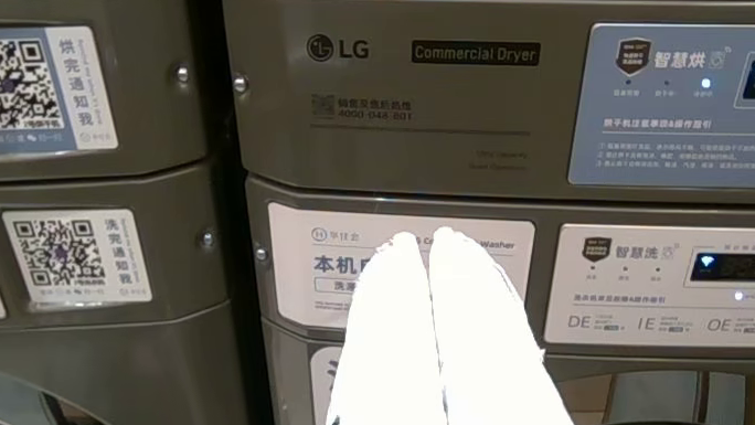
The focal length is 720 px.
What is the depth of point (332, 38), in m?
0.44
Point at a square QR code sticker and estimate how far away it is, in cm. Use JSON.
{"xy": [77, 247], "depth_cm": 55.7}
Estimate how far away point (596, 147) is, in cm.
45.6
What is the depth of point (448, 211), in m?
0.50
